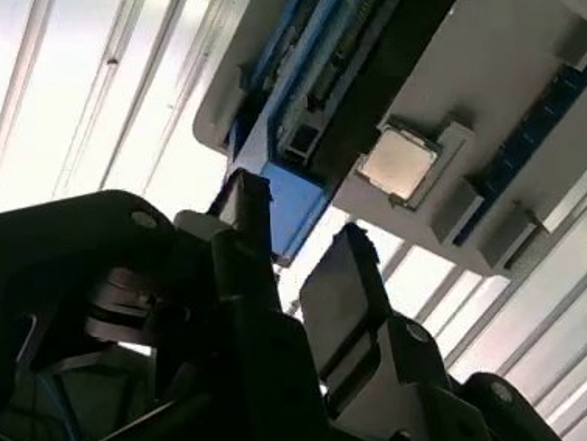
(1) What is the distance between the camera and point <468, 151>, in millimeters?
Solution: 339 millimeters
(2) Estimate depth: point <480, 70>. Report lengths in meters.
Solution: 0.328 meters
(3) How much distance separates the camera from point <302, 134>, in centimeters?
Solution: 18.3 centimeters
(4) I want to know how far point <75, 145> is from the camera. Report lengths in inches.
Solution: 13.5 inches
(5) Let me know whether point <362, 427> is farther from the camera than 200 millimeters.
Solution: no
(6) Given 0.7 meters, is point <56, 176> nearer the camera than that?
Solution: yes
